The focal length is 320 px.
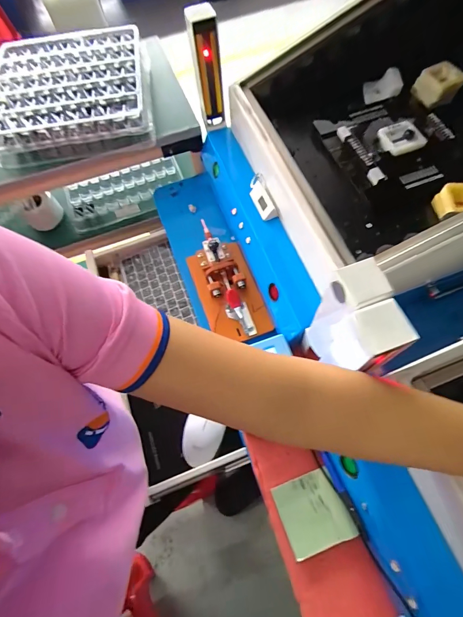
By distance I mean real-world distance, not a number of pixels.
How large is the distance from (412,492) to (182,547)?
2.728ft

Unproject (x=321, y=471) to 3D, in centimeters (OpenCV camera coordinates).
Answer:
(11.2, 20.1, 39.9)

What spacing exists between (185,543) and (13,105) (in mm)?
1093

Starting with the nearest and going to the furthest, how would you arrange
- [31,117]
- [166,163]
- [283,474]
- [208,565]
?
[283,474]
[31,117]
[166,163]
[208,565]

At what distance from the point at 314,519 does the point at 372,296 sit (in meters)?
0.287

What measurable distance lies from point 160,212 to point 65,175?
186 millimetres

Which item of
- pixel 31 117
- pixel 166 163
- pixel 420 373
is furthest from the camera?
pixel 166 163

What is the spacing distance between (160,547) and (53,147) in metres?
1.017

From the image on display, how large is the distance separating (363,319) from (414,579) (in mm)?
269

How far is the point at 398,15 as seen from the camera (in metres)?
0.459

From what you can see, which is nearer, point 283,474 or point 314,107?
point 283,474

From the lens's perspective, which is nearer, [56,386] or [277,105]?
[56,386]

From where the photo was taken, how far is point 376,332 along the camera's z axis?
240mm

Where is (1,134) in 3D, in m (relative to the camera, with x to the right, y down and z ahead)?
(-0.348, -0.264, 0.500)

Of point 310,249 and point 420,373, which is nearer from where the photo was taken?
point 420,373

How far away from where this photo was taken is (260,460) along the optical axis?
419 mm

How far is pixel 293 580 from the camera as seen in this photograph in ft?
1.188

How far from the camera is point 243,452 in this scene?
17.97 inches

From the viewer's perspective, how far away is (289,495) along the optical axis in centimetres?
39.1

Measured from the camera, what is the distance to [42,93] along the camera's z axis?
20.98 inches

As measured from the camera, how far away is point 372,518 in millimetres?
341

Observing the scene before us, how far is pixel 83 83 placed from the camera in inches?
21.27

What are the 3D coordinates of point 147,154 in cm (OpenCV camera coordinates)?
(-14.2, -26.4, 55.6)
